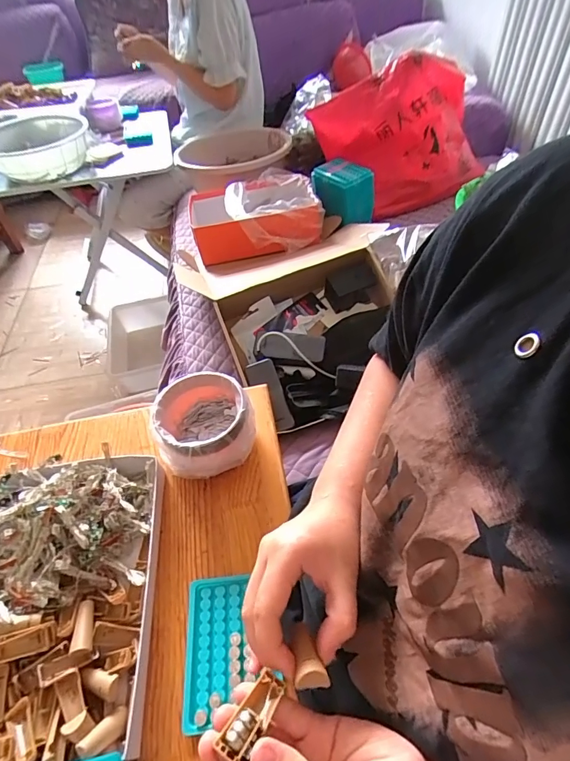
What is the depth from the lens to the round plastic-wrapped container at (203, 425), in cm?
54.7
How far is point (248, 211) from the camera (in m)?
0.978
